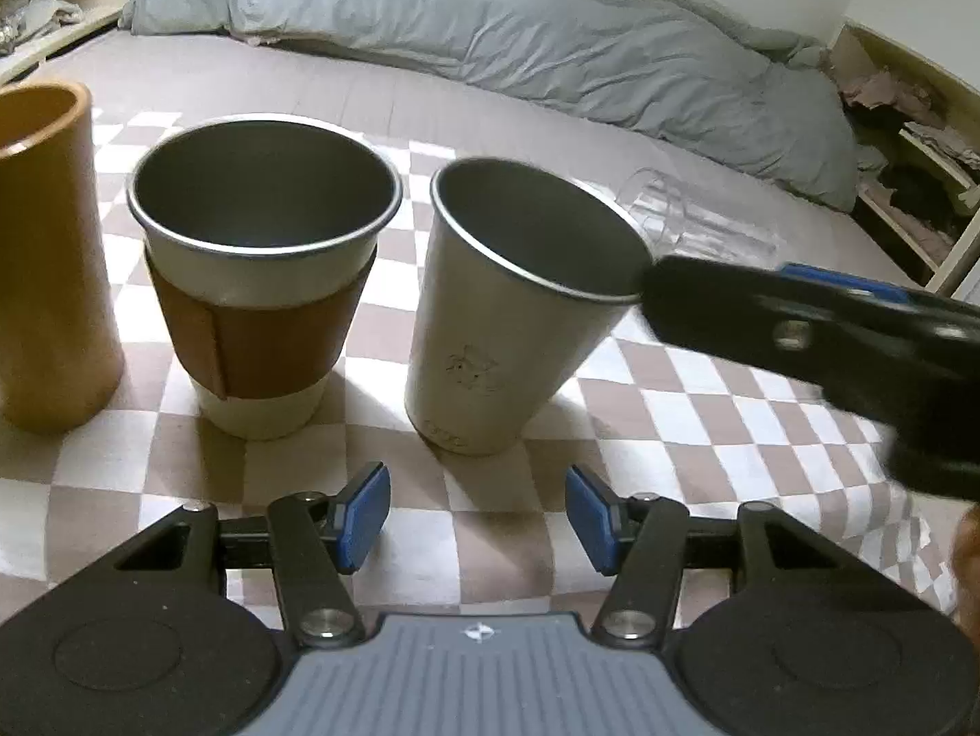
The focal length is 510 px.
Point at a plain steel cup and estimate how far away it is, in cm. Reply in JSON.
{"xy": [499, 313], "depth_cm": 15.3}
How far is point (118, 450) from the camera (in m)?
0.163
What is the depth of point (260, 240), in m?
0.182
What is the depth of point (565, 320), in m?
0.151
